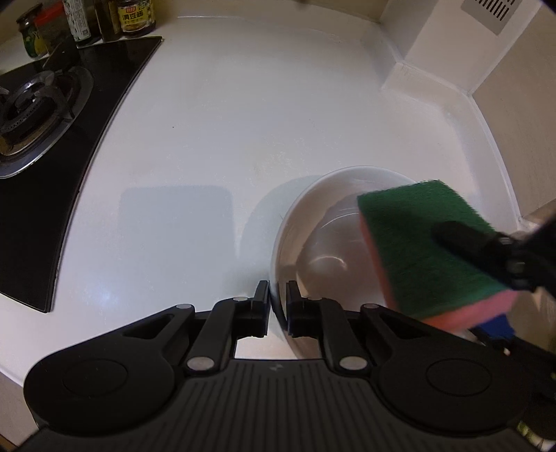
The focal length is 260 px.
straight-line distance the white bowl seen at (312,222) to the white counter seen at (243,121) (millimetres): 159
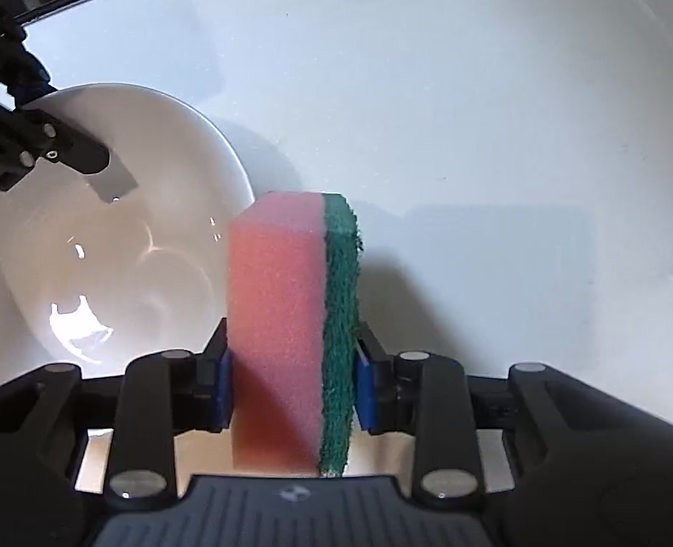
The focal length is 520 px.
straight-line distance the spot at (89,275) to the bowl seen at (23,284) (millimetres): 37
